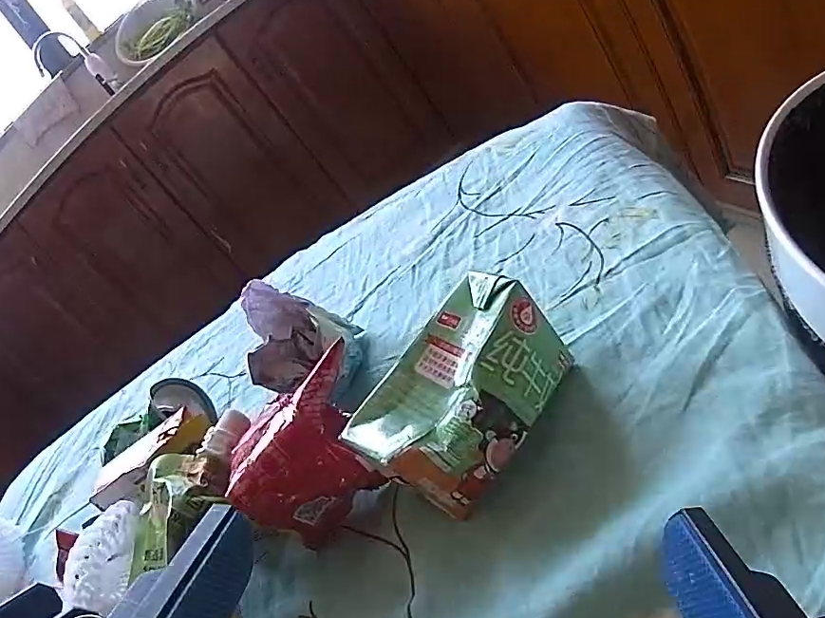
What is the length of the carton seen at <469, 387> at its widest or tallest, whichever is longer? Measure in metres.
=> 0.078 m
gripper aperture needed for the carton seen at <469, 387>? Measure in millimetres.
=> 54 mm
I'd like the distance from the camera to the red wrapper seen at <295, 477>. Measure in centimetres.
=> 21.1 cm
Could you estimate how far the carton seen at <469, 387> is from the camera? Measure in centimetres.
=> 20.0 cm
